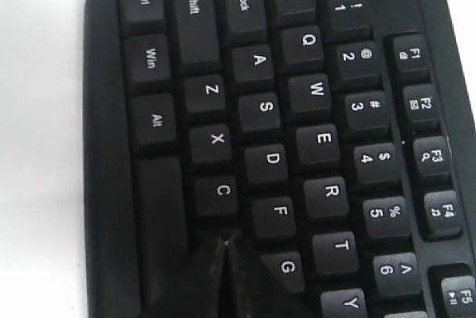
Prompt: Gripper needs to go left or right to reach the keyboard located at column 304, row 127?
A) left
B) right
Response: B

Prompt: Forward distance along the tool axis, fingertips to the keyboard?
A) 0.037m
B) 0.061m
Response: A

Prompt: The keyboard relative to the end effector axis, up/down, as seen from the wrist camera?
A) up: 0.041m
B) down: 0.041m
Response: A

